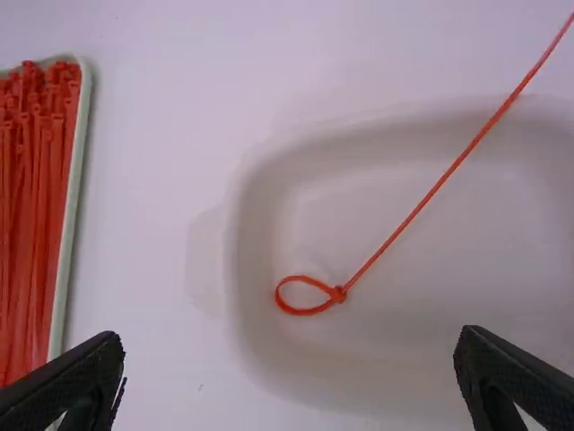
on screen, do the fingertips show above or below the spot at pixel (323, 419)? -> Above.
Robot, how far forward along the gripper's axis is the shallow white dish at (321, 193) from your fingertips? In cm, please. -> 14.0 centimetres.
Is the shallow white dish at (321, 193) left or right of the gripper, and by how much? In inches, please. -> Right by 0.8 inches.
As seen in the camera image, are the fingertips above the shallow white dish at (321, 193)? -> No.
